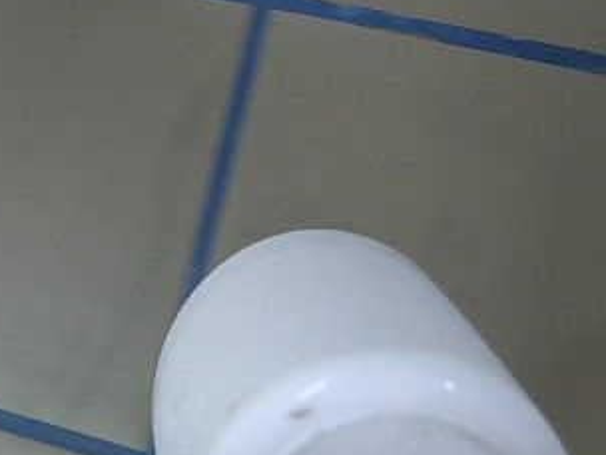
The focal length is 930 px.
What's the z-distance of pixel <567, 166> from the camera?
About 0.436 m.
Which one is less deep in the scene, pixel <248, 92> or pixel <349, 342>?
Pixel <349, 342>.
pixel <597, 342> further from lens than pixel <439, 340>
Yes.
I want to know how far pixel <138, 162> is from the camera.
About 0.469 m.
